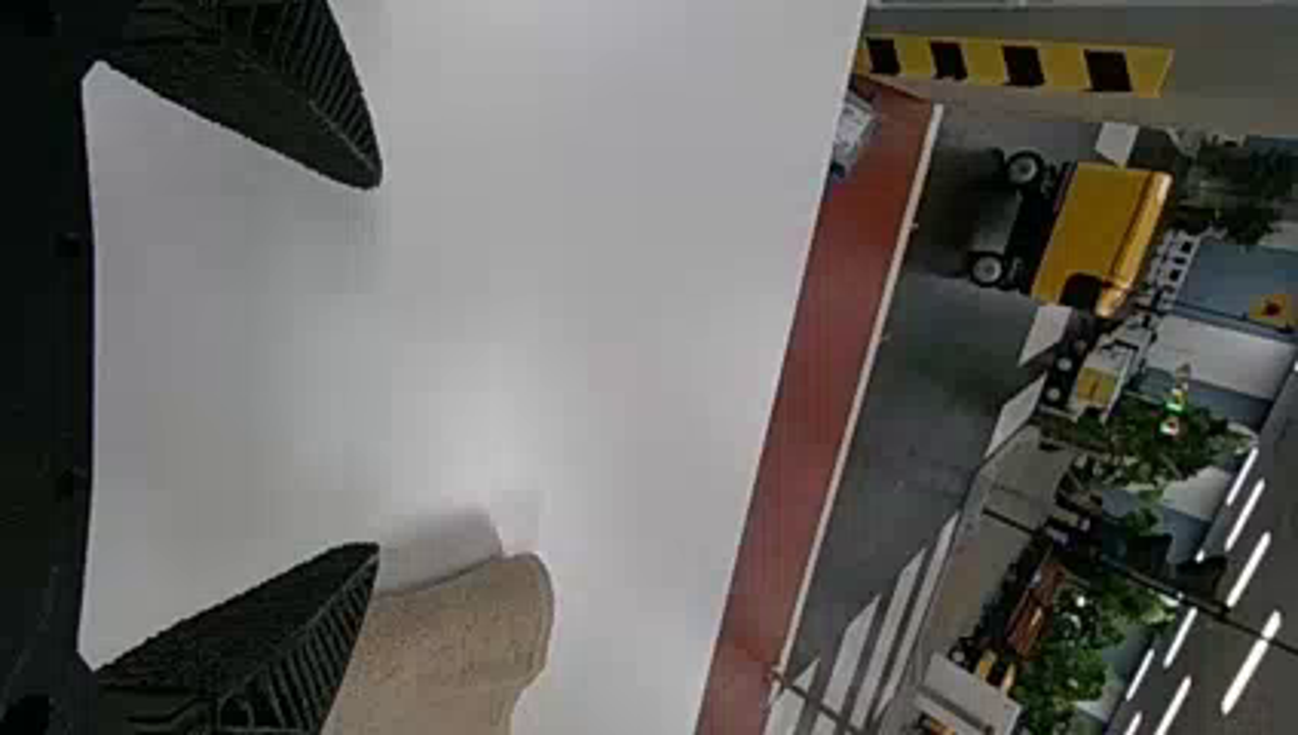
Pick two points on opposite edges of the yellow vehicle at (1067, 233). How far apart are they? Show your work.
Real span ≈ 71.5 cm
Endpoints: (1050, 302), (1085, 163)
Apparent span = √((1085 - 1050)² + (302 - 163)²) = 143 px
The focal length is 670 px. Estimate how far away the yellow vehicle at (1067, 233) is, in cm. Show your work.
Distance = focal length × real span / apparent span = 670 × 71.5 / 143 = 335.0 cm
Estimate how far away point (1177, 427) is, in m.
7.610
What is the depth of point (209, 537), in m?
0.224
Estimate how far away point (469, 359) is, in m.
0.284
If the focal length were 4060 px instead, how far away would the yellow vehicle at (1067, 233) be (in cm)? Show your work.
Distance = focal length × real span / apparent span = 4060 × 71.5 / 143 = 2030.0 cm
